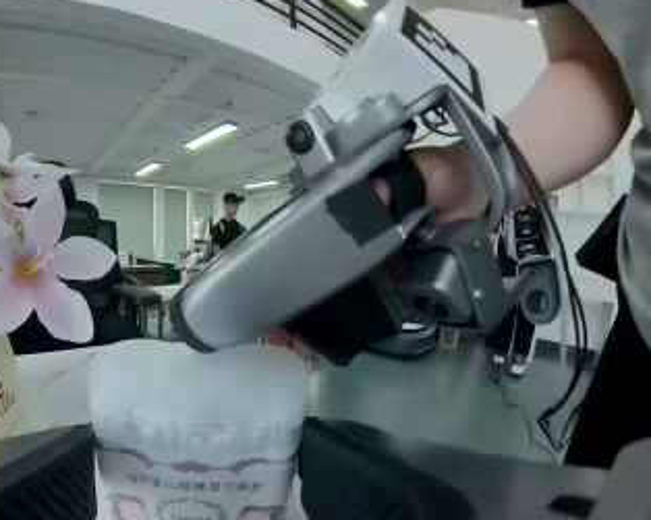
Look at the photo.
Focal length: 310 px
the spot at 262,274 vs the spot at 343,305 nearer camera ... The spot at 262,274.
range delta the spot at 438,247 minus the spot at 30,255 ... 58 millimeters.
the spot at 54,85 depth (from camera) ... 2032 millimeters.
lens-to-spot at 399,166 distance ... 127 millimeters.
